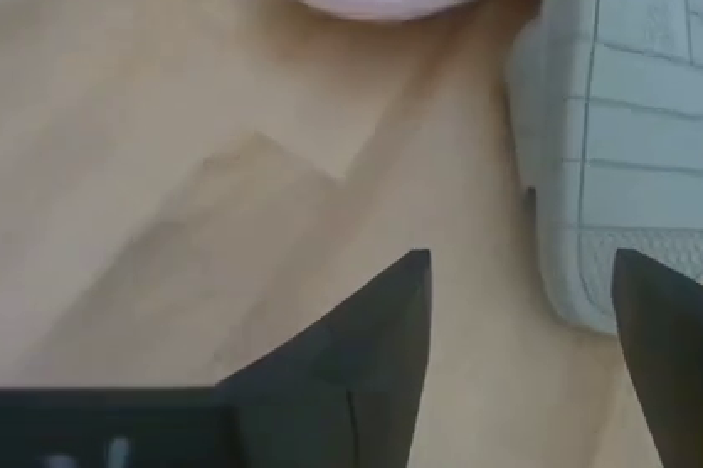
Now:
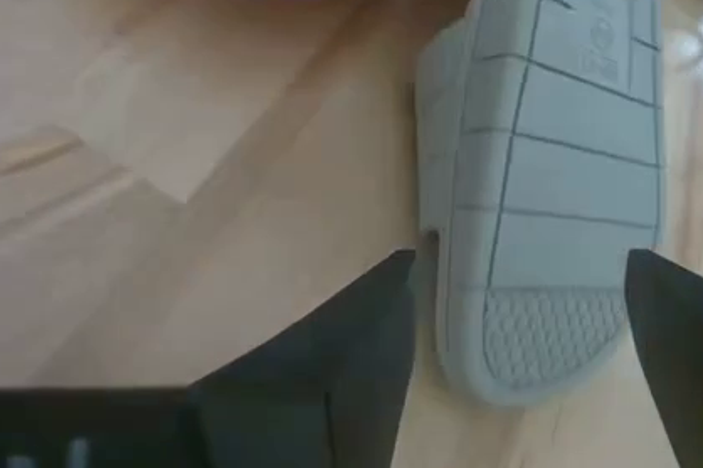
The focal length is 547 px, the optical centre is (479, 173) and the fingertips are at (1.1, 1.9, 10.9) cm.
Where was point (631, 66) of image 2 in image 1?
[691, 37]
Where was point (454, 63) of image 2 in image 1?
[534, 53]
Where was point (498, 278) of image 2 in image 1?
[587, 218]
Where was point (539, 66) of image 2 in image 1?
[604, 45]
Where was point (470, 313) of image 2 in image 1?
[565, 248]
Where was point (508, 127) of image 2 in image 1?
[582, 95]
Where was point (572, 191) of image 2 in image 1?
[646, 145]
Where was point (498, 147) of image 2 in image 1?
[575, 111]
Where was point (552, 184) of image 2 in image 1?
[628, 140]
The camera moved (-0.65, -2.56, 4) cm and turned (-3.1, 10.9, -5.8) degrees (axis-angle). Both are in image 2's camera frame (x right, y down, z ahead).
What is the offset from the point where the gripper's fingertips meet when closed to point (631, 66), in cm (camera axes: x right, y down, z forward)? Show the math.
In image 1: (691, 37)
Lens distortion: small
Without the rotation = (691, 37) rotated by (3.1, -10.9, 5.8) degrees = (594, 30)
Disparity in x = 594 - 631 = -37 px
Pixels from centre = 594 - 479 = 115 px
Depth = (focal length × move right - pixels from centre × move ahead) / disparity = (547 × (-0.65) - 115 × 4) / (-37) = (-355.55 - 460) / (-37) = -815.55 / (-37) = 22.0 cm
Right of the camera = (x - centre x) × depth / focal length = (631 - 479) × 22.0 / 547 = 6.1 cm
Down from the camera = (y - centre y) × depth / focal length = (66 - 173) × 22.0 / 547 = -4.3 cm
From the fingertips = (right, down, depth) - fingertips = (6.1, -4.3, 22.0) - (1.1, 1.9, 10.9) = (5.0, -6.2, 11.1) cm
Would the fingertips close on that exact spot? no
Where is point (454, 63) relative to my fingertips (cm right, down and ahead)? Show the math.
In image 1: (534, 53)
Lens distortion: small
Without the rotation = (534, 53) rotated by (3.1, -10.9, 5.8) degrees = (443, 23)
Disparity in y = 23 - 63 = -40 px
Pixels from centre = 23 - 173 = -150 px
Depth = (focal length × move down - pixels from centre × move ahead) / disparity = (547 × (-2.56) - (-150) × 4) / (-40) = (-1400.32 - (-600)) / (-40) = -800.32 / (-40) = 20.0 cm
Right of the camera = (x - centre x) × depth / focal length = (454 - 479) × 20.0 / 547 = -0.9 cm
Down from the camera = (y - centre y) × depth / focal length = (63 - 173) × 20.0 / 547 = -4.0 cm
From the fingertips = (right, down, depth) - fingertips = (-0.9, -4.0, 20.0) - (1.1, 1.9, 10.9) = (-2.0, -5.9, 9.1) cm
Would the fingertips close on that exact spot? no
